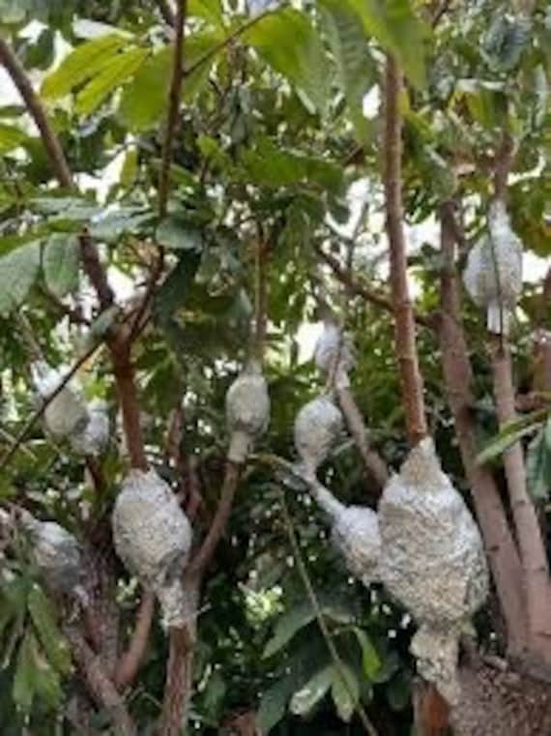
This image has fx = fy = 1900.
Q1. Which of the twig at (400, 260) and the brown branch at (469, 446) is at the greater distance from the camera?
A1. the brown branch

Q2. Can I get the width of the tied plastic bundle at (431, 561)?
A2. 9 centimeters

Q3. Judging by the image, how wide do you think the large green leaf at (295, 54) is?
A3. 4 centimeters

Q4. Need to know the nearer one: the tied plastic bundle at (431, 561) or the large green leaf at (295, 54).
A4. the large green leaf

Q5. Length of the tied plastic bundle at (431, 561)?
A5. 23 centimeters

